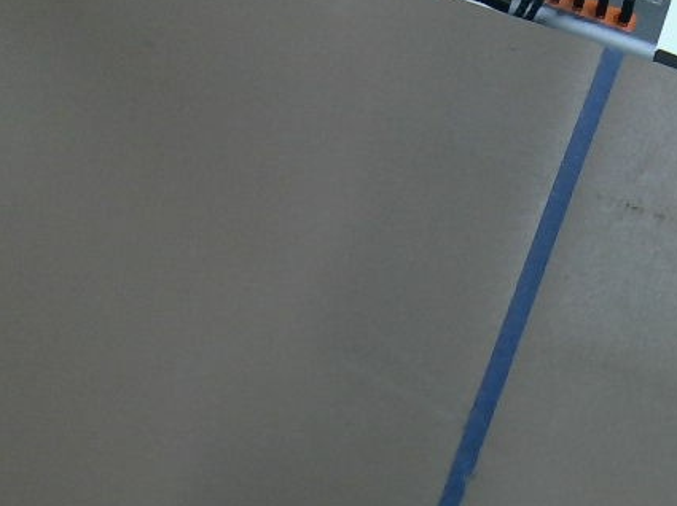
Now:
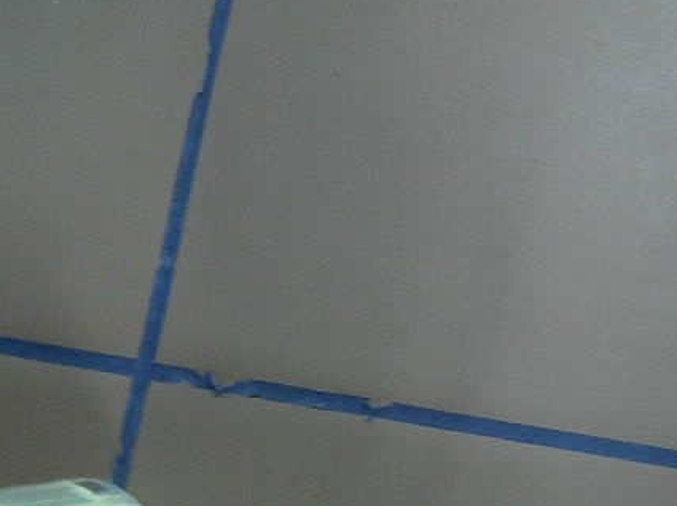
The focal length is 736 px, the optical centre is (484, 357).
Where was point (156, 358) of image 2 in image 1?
out of view
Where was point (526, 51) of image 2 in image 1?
[70, 230]
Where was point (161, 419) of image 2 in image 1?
out of view
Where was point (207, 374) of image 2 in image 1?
out of view
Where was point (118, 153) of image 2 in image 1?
out of view
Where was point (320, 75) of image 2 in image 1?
out of view
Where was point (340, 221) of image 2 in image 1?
out of view
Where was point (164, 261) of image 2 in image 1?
out of view
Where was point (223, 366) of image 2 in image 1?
out of view
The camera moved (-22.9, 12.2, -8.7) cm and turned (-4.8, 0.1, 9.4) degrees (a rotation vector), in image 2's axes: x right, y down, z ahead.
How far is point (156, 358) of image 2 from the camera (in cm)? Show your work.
In image 1: out of view, so can't triangulate
Depth ≈ 40.6 cm
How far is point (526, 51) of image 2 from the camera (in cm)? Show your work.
In image 1: (70, 230)
Lens distortion: small
Corrected for the turn = (70, 230) rotated by (4.8, -0.1, -9.4) degrees = (42, 237)
Parallax in x = 42 - 526 = -484 px
Pixels from centre = 42 - 484 = -442 px
Depth = (focal length * move right - pixels from centre * move ahead) / parallax = (736 * (-22.9) - (-442) * (-8.7)) / (-484) = (-16854.4 - 3845.4) / (-484) = -20699.8 / (-484) = 42.8 cm
